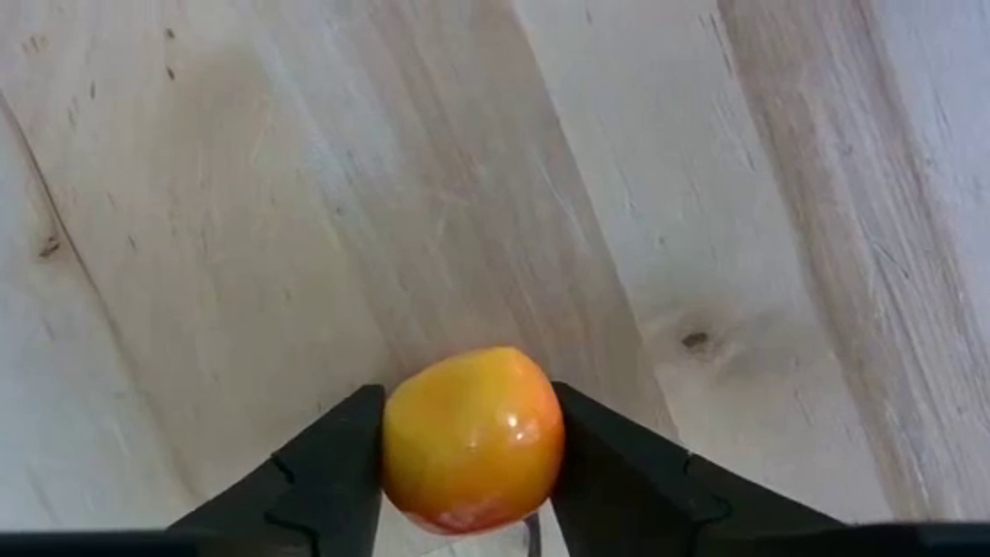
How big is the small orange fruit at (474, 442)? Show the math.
True size: about 2.8 cm
Edge pixels: (382, 461), (563, 424)
Apparent size = sqrt((563 - 382)^2 + (461 - 424)^2) = 185 px
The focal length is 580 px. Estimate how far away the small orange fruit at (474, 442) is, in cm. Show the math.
Distance from the camera = focal length * true size / apparent size = 580 * 2.8 / 185 = 8.8 cm
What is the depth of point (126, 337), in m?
0.10
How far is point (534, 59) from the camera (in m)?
0.10
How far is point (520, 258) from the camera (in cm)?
10.1
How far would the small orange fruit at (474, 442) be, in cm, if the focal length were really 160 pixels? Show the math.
Distance from the camera = focal length * true size / apparent size = 160 * 2.8 / 185 = 2.4 cm
